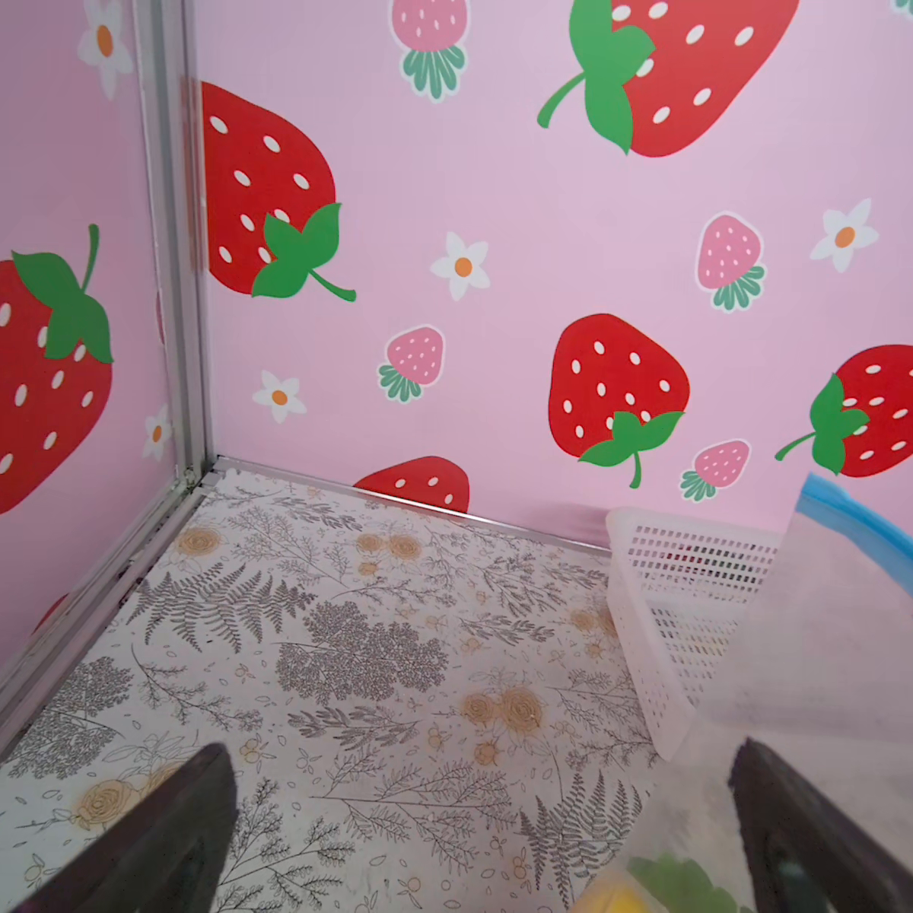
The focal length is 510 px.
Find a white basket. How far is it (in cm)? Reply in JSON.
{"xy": [689, 568], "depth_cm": 64.6}
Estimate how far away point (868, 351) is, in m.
0.588
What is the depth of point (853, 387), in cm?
61.0
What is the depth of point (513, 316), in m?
0.577
